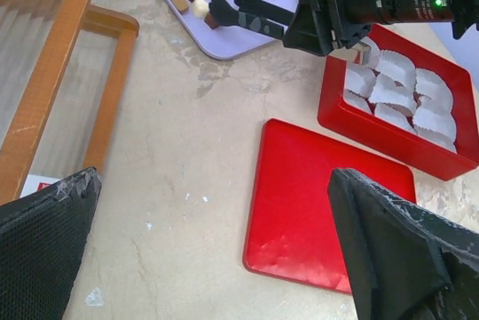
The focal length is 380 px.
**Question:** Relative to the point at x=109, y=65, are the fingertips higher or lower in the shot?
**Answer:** lower

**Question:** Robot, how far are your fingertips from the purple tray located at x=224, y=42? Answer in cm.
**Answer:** 44.9 cm

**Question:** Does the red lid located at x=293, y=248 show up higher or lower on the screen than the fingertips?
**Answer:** lower

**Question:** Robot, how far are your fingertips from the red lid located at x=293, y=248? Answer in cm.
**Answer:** 34.1 cm

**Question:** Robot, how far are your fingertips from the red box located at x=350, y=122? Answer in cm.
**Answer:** 42.5 cm

